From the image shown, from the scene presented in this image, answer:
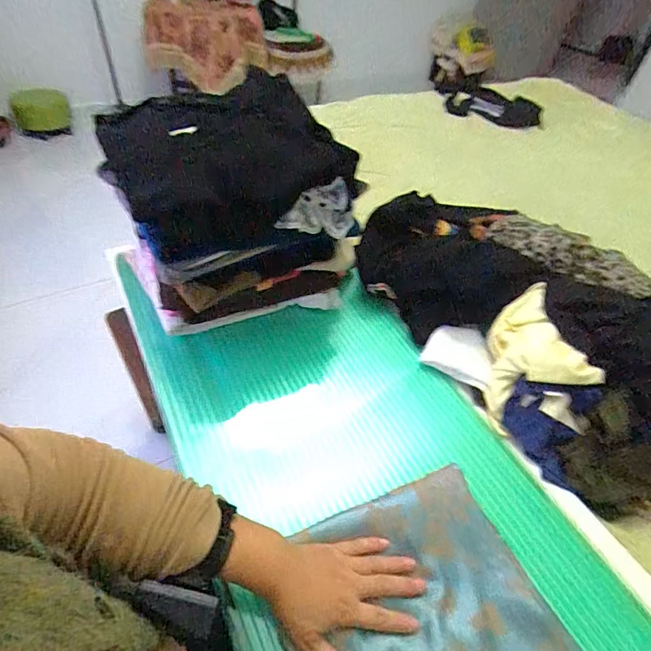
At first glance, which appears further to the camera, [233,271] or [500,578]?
[233,271]

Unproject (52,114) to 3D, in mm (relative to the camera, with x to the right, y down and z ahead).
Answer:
(-1092, -842, 1645)

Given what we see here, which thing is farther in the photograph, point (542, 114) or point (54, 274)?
point (54, 274)

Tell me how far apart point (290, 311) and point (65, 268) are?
1280mm

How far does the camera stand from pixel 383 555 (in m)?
0.46

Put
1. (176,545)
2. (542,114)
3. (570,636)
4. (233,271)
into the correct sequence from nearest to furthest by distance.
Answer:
(176,545) → (570,636) → (233,271) → (542,114)

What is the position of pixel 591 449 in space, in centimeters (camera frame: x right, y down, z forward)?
(36.6, 17.0, 56.6)

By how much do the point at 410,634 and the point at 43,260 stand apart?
172.1cm

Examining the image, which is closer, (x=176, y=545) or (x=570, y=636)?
(x=176, y=545)

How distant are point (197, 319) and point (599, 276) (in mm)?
717

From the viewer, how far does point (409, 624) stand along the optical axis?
16.27 inches

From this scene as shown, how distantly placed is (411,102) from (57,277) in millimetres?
1449

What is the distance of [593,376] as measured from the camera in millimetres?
568

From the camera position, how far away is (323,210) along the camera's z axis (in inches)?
22.74

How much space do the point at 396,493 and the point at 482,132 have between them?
1.36 m

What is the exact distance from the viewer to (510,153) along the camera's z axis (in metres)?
1.37

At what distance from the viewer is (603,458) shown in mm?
560

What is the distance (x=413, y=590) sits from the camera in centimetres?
43.4

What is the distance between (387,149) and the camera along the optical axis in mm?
1384

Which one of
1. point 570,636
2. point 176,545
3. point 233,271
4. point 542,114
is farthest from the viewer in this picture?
point 542,114

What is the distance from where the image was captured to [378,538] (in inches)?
18.24

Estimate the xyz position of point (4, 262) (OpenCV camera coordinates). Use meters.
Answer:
(-1.150, -0.226, 1.477)

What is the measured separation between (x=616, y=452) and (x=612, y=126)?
4.064 ft
